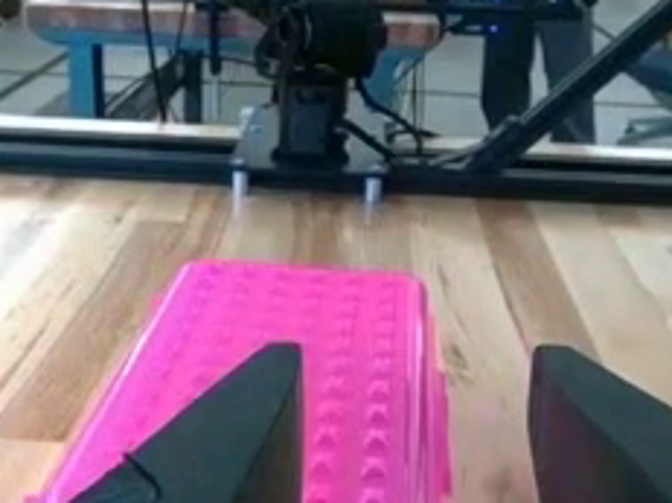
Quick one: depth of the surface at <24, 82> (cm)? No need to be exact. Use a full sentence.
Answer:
Seen from the camera, the surface at <24, 82> lies at a depth of 375cm.
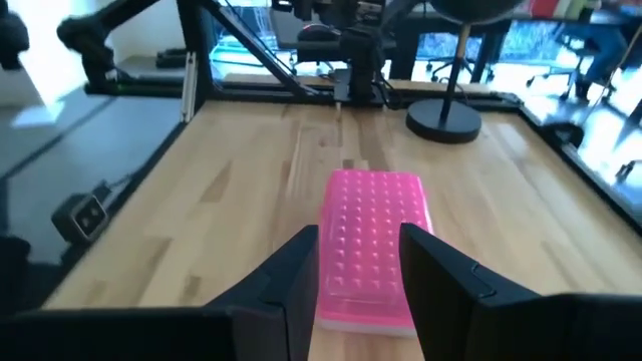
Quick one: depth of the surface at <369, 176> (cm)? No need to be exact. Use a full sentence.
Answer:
Seen from the camera, the surface at <369, 176> lies at a depth of 43cm.
